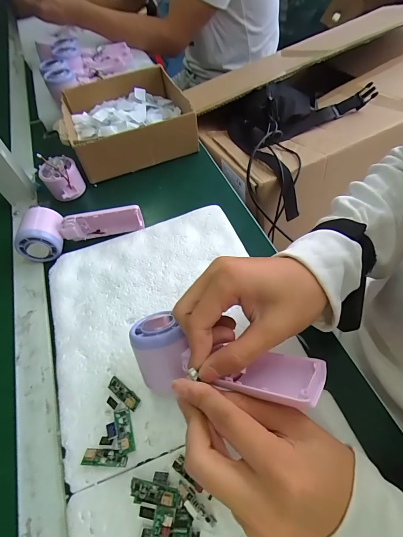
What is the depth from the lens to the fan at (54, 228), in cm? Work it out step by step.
Edge pixels: (17, 229), (144, 227)
Physical span parallel to the image plane ≈ 17.6 cm
Apparent span = √((144 - 17)² + (229 - 227)²) = 127 px
Focal length ≈ 300 px
Distance from the camera = focal length · physical span / apparent span = 300 · 17.6 / 127 = 41.6 cm
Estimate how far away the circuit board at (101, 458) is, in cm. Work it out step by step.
Edge pixels: (83, 456), (127, 459)
Physical span parallel to the image plane ≈ 4.0 cm
Apparent span = √((127 - 83)² + (459 - 456)²) = 44 px
Distance from the camera = focal length · physical span / apparent span = 300 · 4.0 / 44 = 27.3 cm
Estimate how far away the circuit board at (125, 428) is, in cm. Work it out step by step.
Edge pixels: (121, 409), (127, 454)
Physical span parallel to the image plane ≈ 4.2 cm
Apparent span = √((127 - 121)² + (454 - 409)²) = 45 px
Distance from the camera = focal length · physical span / apparent span = 300 · 4.2 / 45 = 28.0 cm
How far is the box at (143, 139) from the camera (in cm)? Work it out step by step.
Edge pixels: (69, 141), (190, 103)
Physical span parallel to the image plane ≈ 23.1 cm
Apparent span = √((190 - 69)² + (141 - 103)²) = 127 px
Distance from the camera = focal length · physical span / apparent span = 300 · 23.1 / 127 = 54.6 cm
